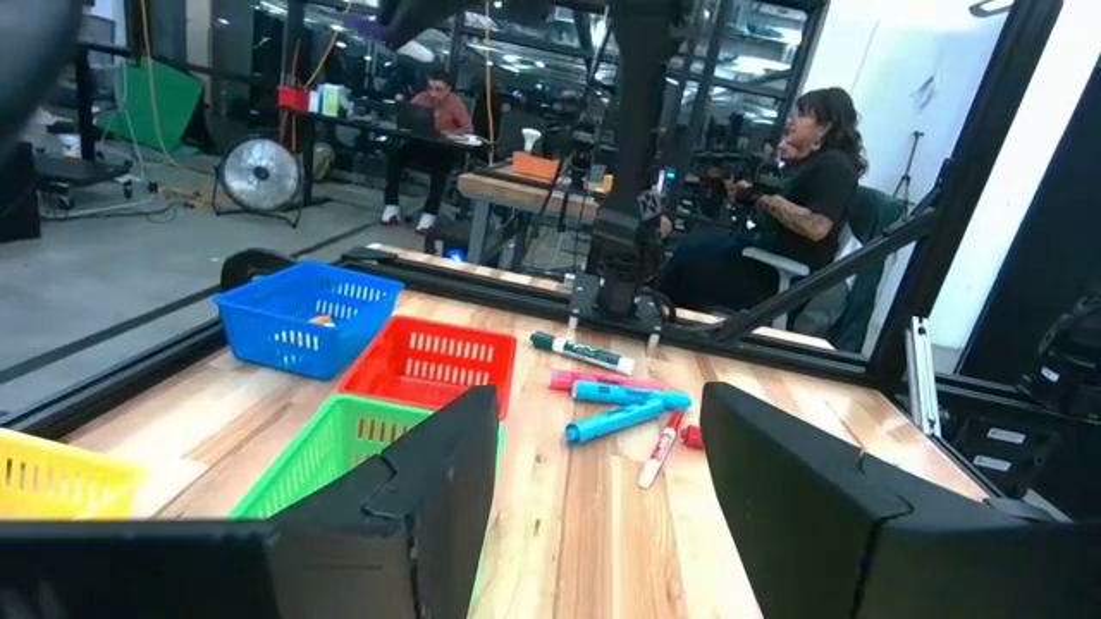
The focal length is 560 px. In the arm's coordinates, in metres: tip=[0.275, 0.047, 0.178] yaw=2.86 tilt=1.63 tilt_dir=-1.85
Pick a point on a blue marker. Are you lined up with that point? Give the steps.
Blue marker: pixel (609, 422)
Spot straight below the gripper: below the picture
Error right in the picture ≈ 0.063 m
Error up in the picture ≈ 0.338 m
Picture right, in the arm's axes = (cos(yaw), sin(yaw)) = (cos(2.86), sin(2.86)) = (-0.961, 0.278)
Picture up, in the arm's axes = (-sin(yaw), cos(yaw)) = (-0.278, -0.961)
Move = error right · picture right + error up · picture up = 0.063 · (-0.961, 0.278) + 0.338 · (-0.278, -0.961) = (-0.155, -0.307) m
New position = tip + move = (0.275, 0.047) + (-0.155, -0.307) = (0.120, -0.260) m
Distance to move = √((-0.155)² + (-0.307)²) = 0.344 m
Lined up (within 0.02 m)? 0.344 ≥ 0.02, so no
